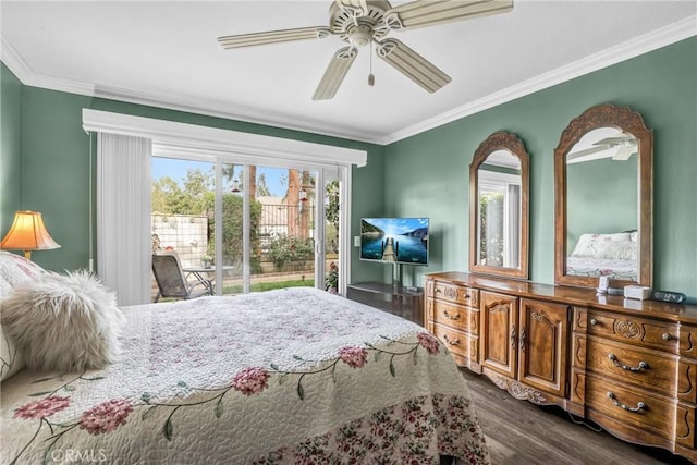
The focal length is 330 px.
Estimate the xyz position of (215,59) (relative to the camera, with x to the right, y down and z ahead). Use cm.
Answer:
(-101, -131, 247)

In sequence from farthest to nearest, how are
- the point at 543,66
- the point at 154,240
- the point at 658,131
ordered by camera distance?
1. the point at 154,240
2. the point at 543,66
3. the point at 658,131

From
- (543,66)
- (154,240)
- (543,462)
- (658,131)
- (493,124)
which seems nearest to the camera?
(543,462)

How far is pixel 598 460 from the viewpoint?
71.4 inches

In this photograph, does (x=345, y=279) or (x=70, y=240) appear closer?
(x=70, y=240)

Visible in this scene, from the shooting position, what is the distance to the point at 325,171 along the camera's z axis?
14.0 ft

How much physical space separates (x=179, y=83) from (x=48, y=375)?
2.58m

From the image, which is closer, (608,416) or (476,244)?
(608,416)

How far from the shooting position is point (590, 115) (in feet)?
8.09

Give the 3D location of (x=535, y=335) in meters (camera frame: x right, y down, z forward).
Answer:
(1.30, 0.72, 2.28)

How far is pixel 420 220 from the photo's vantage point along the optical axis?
369cm

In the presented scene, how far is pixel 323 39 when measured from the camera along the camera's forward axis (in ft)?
7.26

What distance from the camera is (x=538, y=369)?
2262 millimetres

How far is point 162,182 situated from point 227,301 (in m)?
2.46

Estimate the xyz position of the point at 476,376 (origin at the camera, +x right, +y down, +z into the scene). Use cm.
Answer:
(111, 125, 285)

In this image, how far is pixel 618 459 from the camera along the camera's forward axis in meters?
1.82

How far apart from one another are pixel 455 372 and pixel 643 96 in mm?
2295

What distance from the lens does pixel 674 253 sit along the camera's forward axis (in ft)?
6.81

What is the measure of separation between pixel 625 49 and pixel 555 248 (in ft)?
4.82

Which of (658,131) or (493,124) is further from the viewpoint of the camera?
(493,124)

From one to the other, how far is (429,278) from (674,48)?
2.33 m

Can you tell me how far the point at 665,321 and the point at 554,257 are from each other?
95 cm

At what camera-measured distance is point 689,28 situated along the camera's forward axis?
2.01 metres
